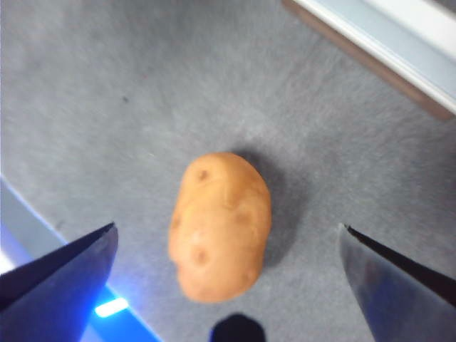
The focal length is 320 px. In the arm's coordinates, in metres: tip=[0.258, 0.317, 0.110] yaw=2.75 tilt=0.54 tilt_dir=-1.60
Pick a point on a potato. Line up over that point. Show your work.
Potato: pixel (219, 226)
Spot straight below the gripper: (250, 226)
Gap right in the image ≈ -0.017 m
Gap up in the image ≈ -0.001 m
Image right, in the arm's axes = (cos(yaw), sin(yaw)) = (cos(2.75), sin(2.75)) = (-0.924, 0.382)
Image up, in the arm's axes = (-sin(yaw), cos(yaw)) = (-0.382, -0.924)
Move = gap right × image right + gap up × image up = -0.017 × (-0.924, 0.382) + (-0.001) × (-0.382, -0.924) = (0.016, -0.006) m
Target = tip + move = (0.258, 0.317) + (0.016, -0.006) = (0.274, 0.311) m
Length of the move = √(0.016² + (-0.006)²) = 0.017 m
Lined up to begin with (within 0.02 m)? 0.017 < 0.02, so yes
